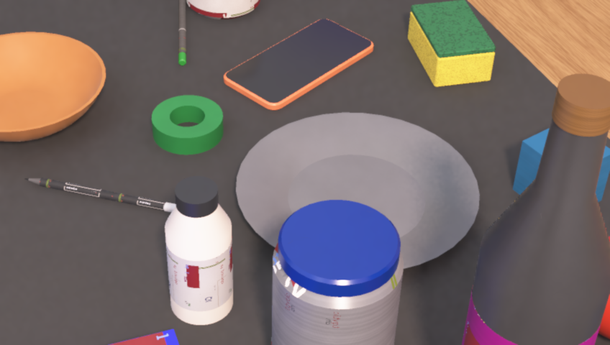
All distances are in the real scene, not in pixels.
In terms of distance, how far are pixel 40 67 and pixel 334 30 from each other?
0.30m

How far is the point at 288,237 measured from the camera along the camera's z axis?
68.1 cm

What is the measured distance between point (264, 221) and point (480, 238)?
179 mm

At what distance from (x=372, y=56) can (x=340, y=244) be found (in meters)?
0.44

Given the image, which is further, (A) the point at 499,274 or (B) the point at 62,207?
(B) the point at 62,207

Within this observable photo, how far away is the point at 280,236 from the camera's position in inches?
26.86

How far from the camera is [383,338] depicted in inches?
27.56

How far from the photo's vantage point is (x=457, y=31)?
1047 millimetres

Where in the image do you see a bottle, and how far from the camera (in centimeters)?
(199, 253), 75.2 centimeters

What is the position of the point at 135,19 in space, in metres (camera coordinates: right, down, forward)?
(-0.178, -0.161, 1.122)

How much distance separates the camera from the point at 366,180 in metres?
0.93

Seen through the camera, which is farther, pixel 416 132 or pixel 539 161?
pixel 416 132

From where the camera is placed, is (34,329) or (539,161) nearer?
(34,329)

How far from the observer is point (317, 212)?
27.55 inches

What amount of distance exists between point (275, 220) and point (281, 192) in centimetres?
4.1

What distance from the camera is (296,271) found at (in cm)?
66.1

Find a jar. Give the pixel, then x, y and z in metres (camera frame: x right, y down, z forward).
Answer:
(336, 277), at (0.019, 0.064, 0.655)

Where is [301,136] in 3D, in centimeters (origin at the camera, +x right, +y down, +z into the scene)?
(-0.4, -3.2, 95.6)

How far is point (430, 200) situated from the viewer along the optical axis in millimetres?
908
